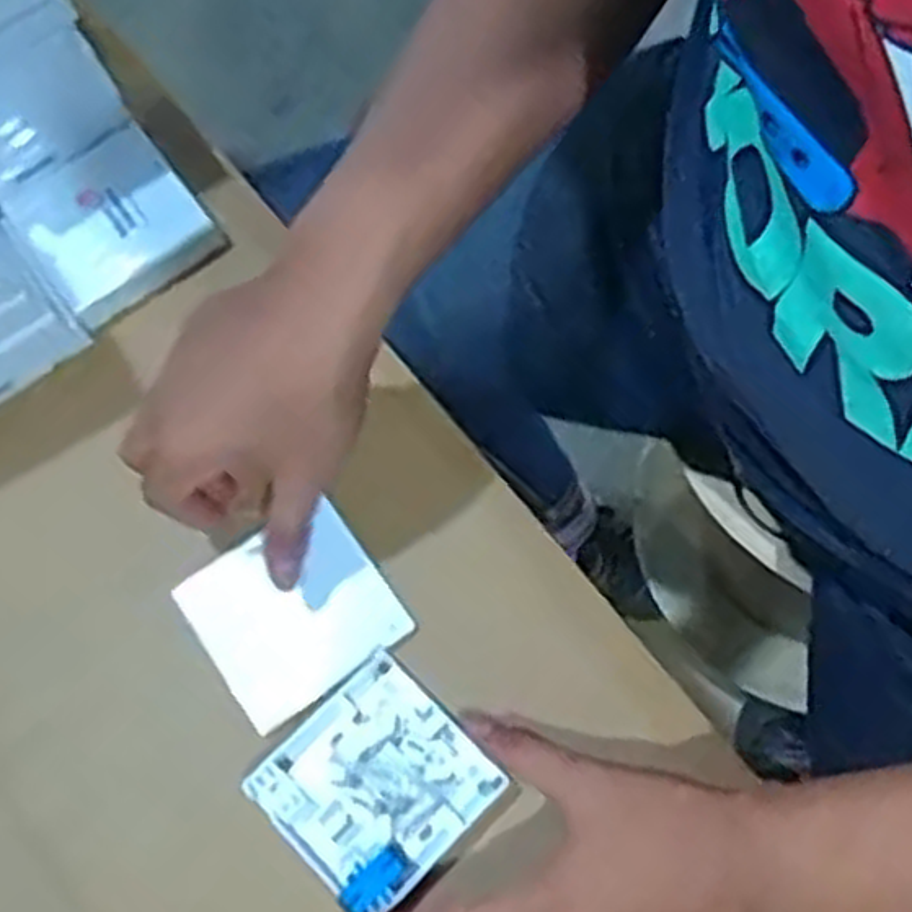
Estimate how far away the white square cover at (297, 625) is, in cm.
53.8
